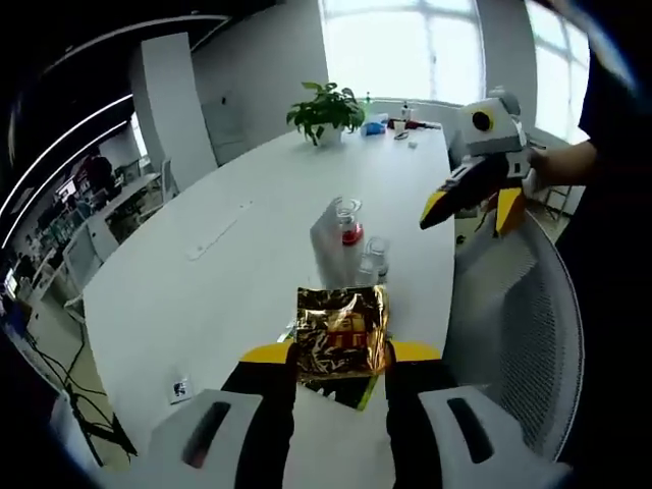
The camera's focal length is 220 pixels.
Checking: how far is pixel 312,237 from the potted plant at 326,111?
91.4cm.
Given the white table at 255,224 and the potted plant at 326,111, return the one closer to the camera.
The white table.
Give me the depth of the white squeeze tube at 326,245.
22.1cm.
